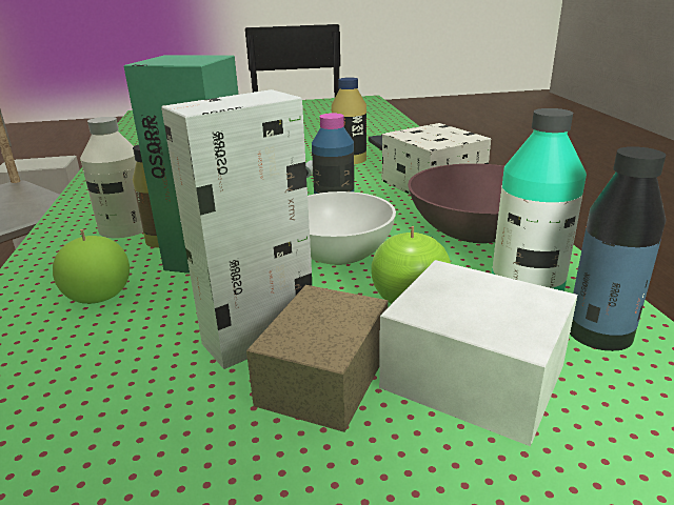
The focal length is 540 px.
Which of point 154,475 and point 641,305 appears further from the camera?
point 641,305

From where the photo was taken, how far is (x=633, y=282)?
0.391 m

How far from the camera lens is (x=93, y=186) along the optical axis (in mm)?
605

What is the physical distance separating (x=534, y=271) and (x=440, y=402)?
16.9 cm

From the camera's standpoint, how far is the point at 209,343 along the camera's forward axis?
422 millimetres

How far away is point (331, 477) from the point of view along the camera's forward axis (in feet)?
1.049

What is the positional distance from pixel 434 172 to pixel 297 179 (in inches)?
12.23

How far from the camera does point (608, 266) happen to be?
1.282ft

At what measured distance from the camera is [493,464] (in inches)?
12.78

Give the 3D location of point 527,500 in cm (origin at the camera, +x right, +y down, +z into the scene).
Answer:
(10.6, 13.8, 30.2)

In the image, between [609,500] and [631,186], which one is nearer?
[609,500]

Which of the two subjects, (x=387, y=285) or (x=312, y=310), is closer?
(x=312, y=310)

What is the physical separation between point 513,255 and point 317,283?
0.182 meters

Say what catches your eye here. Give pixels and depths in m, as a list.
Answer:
- bowl (461, 195): 0.667 m
- box (429, 152): 0.671 m
- bottle (540, 204): 0.440 m

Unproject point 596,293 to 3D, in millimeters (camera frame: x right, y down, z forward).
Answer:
(193, 30, 404)

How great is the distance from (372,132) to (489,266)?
0.551 m

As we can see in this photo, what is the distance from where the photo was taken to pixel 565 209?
0.442 m

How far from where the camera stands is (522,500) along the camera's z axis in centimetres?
30.2
